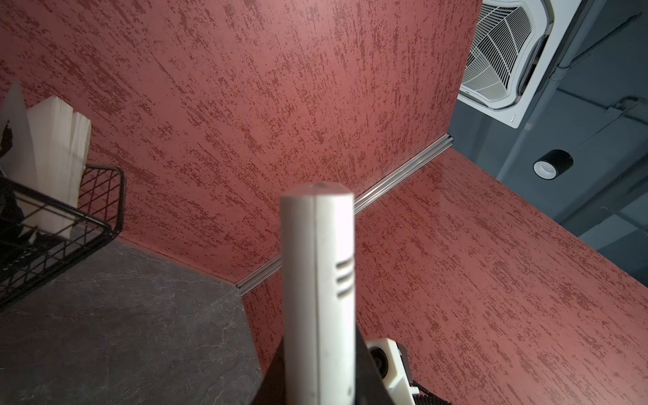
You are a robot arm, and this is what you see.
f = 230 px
1. Could you estimate how far the spot at pixel x=525, y=286 is from the camera (centimetres)? Digits only.
61.4
2. Can you estimate how far the spot at pixel x=548, y=350 is from the spot at pixel x=160, y=246 (centimetres)? Digits only.
95.6
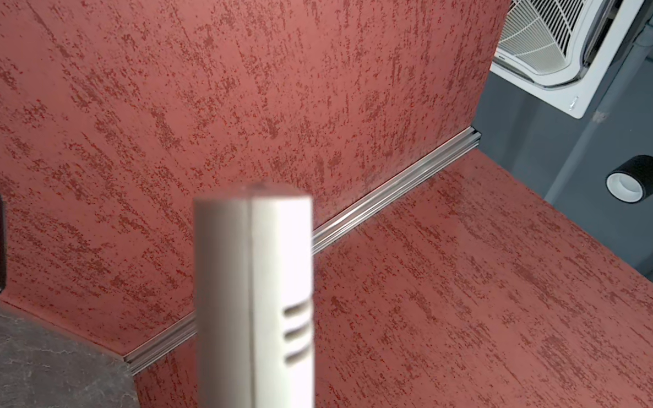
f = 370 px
3. Could you estimate how far the spot at pixel x=553, y=213 is from the camera (centimetres)? Digits only.
87.6
4. Can you estimate how far the spot at pixel x=516, y=385 is from the spot at pixel x=103, y=288 (centimetres)? Digits only.
73.3
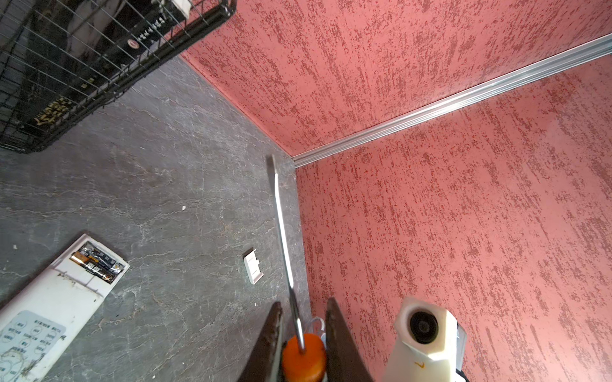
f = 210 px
5. Could you estimate how far the spot at pixel x=224, y=42 is from the camera (centimetres)? Digits only.
43.4
6. Can you estimate how far the spot at pixel x=530, y=149 is from the spot at pixel x=171, y=81 (centimetres)? Digits only.
88.4
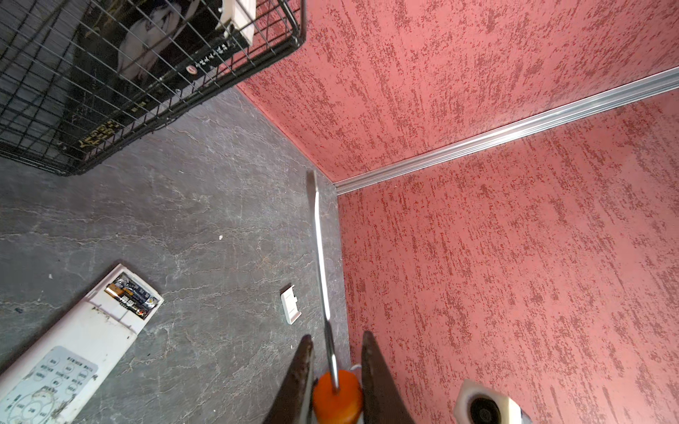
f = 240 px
7. Could you estimate how far the spot at pixel x=53, y=214 is from the camera (centimetres)? Digits only.
20.2
8. Can you estimate how far the spot at pixel x=352, y=240 is from the spot at pixel x=207, y=350 (centimetres)? Digits only.
57.0
